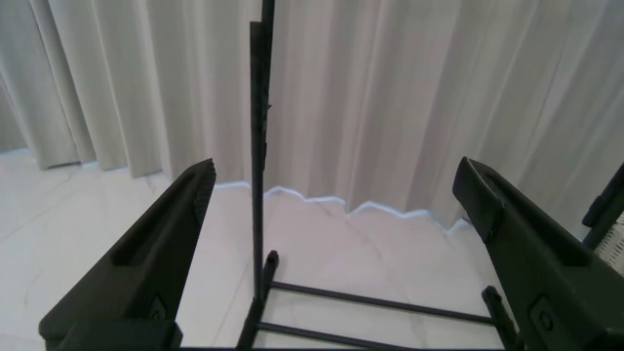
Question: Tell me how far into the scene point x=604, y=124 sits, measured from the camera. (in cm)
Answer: Close to 106.3cm.

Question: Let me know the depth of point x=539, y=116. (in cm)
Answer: It's about 107.2cm away.

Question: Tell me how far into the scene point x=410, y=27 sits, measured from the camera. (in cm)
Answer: Close to 104.4cm.

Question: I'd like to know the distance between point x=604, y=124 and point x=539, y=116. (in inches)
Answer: The distance is about 8.4in.

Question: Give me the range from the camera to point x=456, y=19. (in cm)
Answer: Looks like 99.8cm.

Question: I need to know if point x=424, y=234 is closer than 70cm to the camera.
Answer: no

